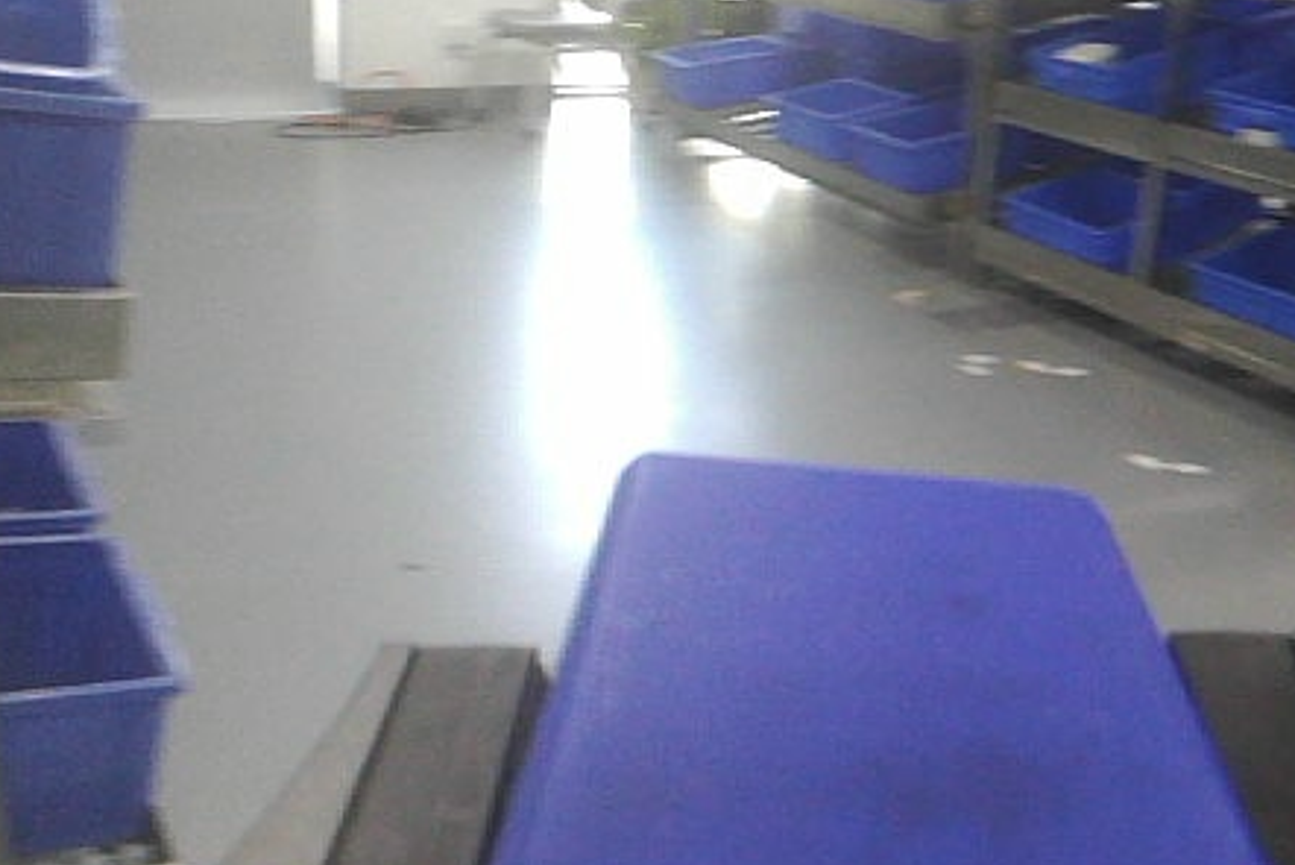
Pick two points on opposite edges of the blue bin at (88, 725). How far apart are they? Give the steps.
True span ≈ 31.7 cm
Opposite edges: (68, 537), (102, 843)
Apparent span = √((102 − 68)² + (843 − 537)²) = 308 px
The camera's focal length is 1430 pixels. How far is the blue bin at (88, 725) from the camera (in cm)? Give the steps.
Distance from the camera = focal length × true span ÷ apparent span = 1430 × 31.7 ÷ 308 = 147.2 cm
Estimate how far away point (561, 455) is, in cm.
273.6
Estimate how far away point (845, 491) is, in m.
0.120
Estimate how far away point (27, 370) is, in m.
1.125
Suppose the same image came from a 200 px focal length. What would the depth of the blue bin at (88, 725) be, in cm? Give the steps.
Distance from the camera = focal length × true span ÷ apparent span = 200 × 31.7 ÷ 308 = 20.6 cm
